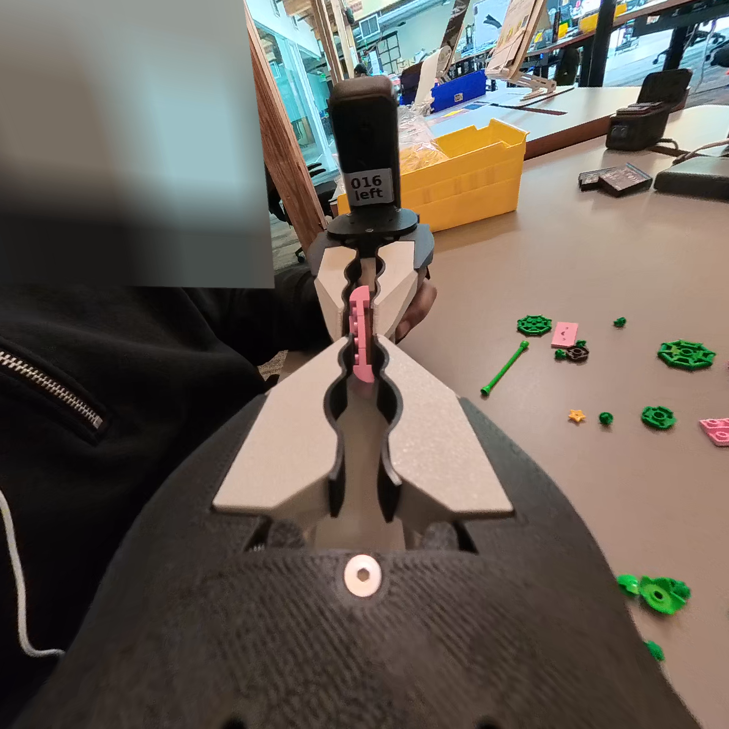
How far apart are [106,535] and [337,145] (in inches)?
11.47

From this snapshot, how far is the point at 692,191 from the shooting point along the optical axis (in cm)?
36.8

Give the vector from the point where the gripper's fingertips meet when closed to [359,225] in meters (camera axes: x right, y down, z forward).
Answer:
(-0.004, -0.094, 0.087)

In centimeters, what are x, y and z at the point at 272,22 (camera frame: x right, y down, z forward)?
(-147.0, -548.7, 490.3)

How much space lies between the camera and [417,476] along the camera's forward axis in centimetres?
7.0

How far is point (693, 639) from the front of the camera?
0.130 m

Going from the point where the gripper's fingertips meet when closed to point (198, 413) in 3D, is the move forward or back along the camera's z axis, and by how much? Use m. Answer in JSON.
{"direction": "forward", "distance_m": 0.107}

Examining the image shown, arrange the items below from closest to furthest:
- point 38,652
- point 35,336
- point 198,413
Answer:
1. point 38,652
2. point 35,336
3. point 198,413

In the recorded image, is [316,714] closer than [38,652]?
Yes

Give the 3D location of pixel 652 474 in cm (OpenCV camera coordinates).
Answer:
(16.7, 6.4, 17.7)

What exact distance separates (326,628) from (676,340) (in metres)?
0.317

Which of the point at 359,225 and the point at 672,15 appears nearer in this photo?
the point at 359,225

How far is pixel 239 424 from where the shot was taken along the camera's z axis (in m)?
0.084

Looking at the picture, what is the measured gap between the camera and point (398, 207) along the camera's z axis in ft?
0.867

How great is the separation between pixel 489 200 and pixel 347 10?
682.1 cm

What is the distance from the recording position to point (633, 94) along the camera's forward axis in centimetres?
69.2

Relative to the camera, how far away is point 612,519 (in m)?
0.168

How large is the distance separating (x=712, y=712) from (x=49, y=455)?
0.313 metres

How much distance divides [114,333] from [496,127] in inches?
25.91

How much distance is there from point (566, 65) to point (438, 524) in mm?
5174

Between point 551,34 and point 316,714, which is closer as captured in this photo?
point 316,714

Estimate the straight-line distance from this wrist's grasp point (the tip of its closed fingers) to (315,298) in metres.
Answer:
0.216

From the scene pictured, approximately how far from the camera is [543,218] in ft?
1.461

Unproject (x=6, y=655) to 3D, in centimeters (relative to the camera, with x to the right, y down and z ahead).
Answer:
(-15.9, 12.9, 13.6)

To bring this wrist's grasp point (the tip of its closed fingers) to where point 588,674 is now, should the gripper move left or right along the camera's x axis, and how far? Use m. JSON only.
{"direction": "right", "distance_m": 0.029}

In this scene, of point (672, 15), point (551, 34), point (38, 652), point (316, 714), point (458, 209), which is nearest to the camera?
point (316, 714)

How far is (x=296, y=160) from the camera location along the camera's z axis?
1.696 m
